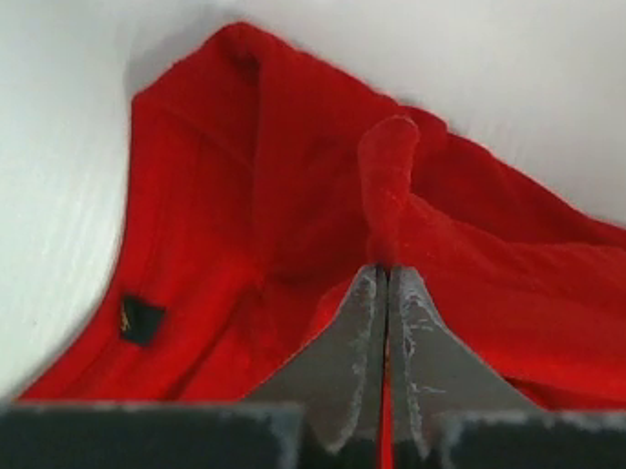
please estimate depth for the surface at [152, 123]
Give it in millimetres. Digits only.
253
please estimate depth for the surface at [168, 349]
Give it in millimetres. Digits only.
276
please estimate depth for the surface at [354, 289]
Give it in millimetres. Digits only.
129
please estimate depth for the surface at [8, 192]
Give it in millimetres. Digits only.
257
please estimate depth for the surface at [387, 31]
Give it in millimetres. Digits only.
256
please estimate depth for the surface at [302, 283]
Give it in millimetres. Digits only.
272
